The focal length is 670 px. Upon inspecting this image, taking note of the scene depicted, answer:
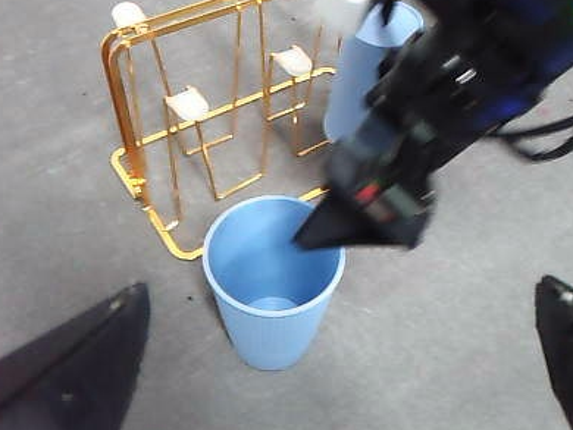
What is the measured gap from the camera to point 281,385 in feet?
1.526

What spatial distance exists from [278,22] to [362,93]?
0.235m

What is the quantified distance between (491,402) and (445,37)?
281 mm

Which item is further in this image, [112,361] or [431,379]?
[431,379]

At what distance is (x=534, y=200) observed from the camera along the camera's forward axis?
557 millimetres

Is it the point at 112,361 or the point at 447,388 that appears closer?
the point at 112,361

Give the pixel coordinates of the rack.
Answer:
[216,109]

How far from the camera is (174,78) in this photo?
0.632 meters

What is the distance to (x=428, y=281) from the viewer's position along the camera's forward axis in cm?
51.1

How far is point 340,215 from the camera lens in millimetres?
368

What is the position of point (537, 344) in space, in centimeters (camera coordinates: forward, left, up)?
(48.2, -18.2, -9.4)

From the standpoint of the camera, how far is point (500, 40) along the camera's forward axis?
0.269m

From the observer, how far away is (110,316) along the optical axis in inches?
4.60

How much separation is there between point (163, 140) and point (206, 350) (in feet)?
0.654

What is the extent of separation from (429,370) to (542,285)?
0.360m

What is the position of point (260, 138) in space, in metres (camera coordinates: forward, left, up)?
(0.592, 0.023, 0.068)

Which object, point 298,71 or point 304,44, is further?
point 304,44

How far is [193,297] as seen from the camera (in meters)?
0.502
